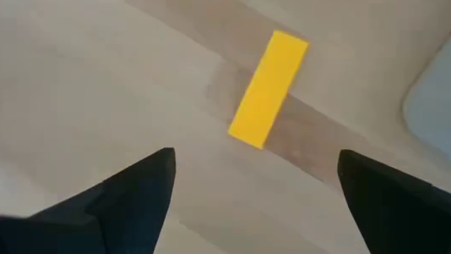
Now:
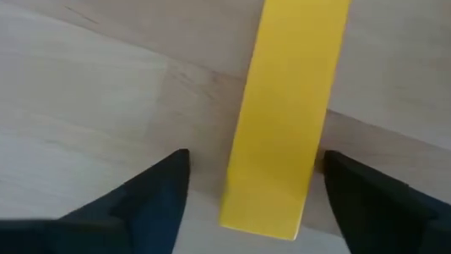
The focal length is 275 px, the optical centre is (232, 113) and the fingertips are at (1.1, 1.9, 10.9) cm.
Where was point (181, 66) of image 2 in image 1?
[226, 62]
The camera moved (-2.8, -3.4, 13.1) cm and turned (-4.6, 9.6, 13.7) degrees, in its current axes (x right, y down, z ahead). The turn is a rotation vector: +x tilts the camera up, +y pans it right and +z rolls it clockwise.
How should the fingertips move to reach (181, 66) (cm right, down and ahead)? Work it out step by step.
Match in image 1: (226, 62)
Lens distortion: too large to triangulate
Depth by eye ≈ 10.7 cm
Right of the camera = (x - centre x) · depth / focal length = (181 - 232) · 10.7 / 275 = -2.0 cm
Down from the camera = (y - centre y) · depth / focal length = (66 - 113) · 10.7 / 275 = -1.8 cm
From the fingertips = (right, down, depth) - fingertips = (-2.0, -1.8, 10.7) - (1.1, 1.9, 10.9) = (-3.1, -3.7, -0.2) cm
Between the fingers? no
